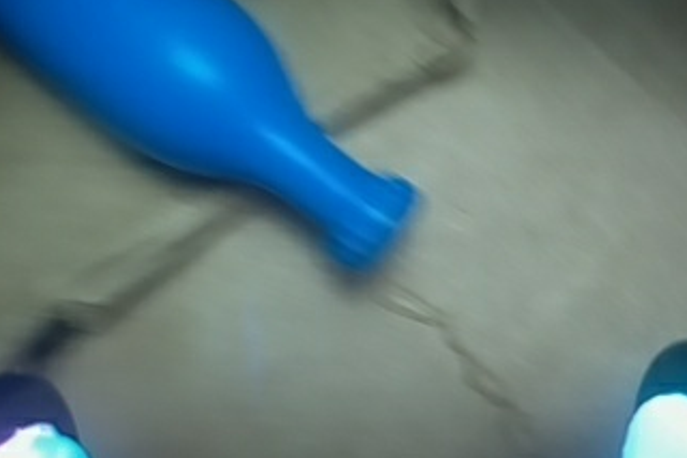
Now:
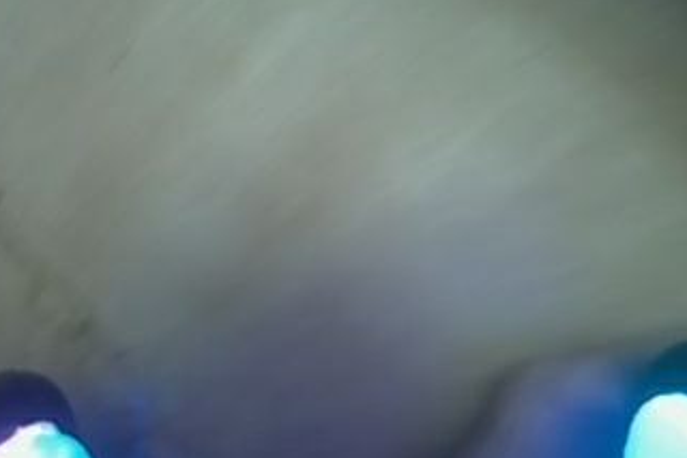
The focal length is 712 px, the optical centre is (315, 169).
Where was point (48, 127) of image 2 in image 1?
[480, 274]
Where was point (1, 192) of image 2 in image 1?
[450, 312]
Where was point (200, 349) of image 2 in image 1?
[578, 420]
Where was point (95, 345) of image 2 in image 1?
[510, 412]
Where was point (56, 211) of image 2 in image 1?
[486, 327]
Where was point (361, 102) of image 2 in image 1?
[681, 273]
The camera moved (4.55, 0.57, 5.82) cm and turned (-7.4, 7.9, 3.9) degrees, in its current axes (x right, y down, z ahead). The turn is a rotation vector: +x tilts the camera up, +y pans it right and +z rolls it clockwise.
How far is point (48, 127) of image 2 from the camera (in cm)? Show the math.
Match in image 1: (480, 274)
Lens distortion: small
Without the rotation = (480, 274) rotated by (7.4, -7.9, -3.9) degrees = (381, 172)
Shift in x = 381 - 48 = 333 px
Pixels from centre = 381 - 315 = 66 px
Depth = (focal length * move right - pixels from centre * move ahead) / shift = (712 * 4.55 - 66 * 5.82) / 333 = (3239.6 - 384.12) / 333 = 2855.48 / 333 = 8.6 cm
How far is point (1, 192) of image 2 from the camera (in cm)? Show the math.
Match in image 1: (450, 312)
Lens distortion: small
Without the rotation = (450, 312) rotated by (7.4, -7.9, -3.9) degrees = (355, 211)
Shift in x = 355 - 1 = 354 px
Pixels from centre = 355 - 315 = 40 px
Depth = (focal length * move right - pixels from centre * move ahead) / shift = (712 * 4.55 - 40 * 5.82) / 354 = (3239.6 - 232.8) / 354 = 3006.8 / 354 = 8.5 cm
